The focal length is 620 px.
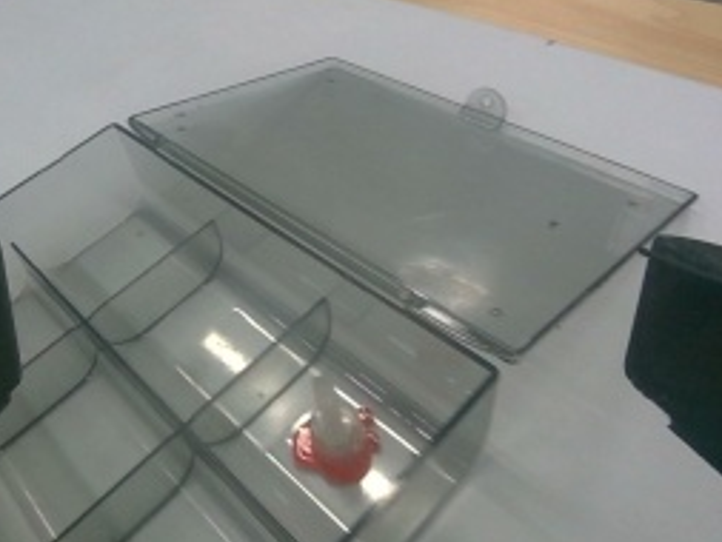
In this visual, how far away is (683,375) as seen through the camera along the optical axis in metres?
0.08

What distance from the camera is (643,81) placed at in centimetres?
29.3

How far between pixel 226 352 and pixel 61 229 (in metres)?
0.09

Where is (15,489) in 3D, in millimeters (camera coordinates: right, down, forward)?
(-113, 72, 191)

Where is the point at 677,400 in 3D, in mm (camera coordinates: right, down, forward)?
(38, 16, 81)

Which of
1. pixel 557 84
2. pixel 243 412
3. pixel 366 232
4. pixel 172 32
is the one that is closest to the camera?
pixel 243 412

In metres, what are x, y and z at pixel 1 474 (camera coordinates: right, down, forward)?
(-0.121, 0.069, 0.194)

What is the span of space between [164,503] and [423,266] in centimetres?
12.2

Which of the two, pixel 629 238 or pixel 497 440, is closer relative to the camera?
pixel 497 440

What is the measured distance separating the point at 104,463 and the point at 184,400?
0.03 m

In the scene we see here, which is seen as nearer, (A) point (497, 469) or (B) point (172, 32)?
(A) point (497, 469)

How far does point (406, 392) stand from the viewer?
0.670 ft

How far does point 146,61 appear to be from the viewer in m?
0.35

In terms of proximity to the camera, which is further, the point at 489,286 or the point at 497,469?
the point at 489,286

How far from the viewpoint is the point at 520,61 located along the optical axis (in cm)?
31.3

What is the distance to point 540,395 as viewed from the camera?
0.659 ft

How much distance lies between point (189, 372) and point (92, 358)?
3.6 centimetres

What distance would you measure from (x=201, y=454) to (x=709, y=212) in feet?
0.65

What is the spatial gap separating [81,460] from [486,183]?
0.608ft

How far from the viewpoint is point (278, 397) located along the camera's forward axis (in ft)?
0.68

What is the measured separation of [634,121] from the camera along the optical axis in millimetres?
278

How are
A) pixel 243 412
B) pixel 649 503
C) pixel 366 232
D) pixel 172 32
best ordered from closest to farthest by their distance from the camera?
pixel 649 503
pixel 243 412
pixel 366 232
pixel 172 32

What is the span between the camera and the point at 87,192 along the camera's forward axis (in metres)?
0.24
